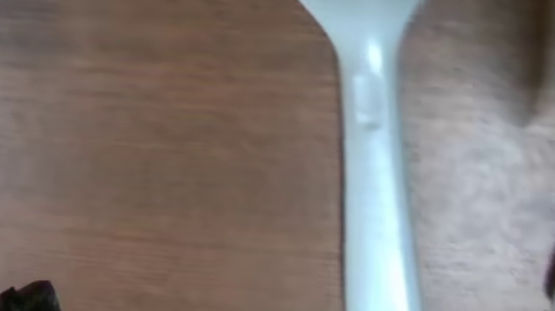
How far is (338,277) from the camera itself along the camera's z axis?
0.486ft

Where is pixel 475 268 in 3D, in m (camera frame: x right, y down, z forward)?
(0.053, 0.030, 0.138)

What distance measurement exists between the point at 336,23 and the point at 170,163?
0.195 ft

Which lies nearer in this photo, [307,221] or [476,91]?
[476,91]

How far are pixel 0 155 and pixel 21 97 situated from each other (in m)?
0.02

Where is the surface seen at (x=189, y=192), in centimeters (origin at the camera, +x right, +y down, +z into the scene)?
(-2.2, 0.9, 13.9)

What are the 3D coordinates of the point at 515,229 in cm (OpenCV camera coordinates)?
(5.9, 1.9, 12.8)

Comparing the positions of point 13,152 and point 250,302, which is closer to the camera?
point 13,152

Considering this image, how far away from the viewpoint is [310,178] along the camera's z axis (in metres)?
0.13

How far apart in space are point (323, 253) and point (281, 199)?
0.070 ft

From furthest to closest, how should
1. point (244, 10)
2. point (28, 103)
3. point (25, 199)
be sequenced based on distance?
point (25, 199)
point (28, 103)
point (244, 10)

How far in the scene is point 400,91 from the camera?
111 millimetres

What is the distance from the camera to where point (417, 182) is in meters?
0.12

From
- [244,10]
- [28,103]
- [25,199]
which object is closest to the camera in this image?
[244,10]

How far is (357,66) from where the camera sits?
0.10 metres

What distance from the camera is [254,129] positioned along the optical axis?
12.4cm

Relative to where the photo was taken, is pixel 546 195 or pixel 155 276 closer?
pixel 546 195

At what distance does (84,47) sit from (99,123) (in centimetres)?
2.0

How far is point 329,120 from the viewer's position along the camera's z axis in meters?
0.12

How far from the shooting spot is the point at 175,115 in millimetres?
125

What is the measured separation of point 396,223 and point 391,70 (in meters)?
0.04

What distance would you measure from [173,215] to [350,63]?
6.8cm

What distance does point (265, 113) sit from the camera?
0.395ft
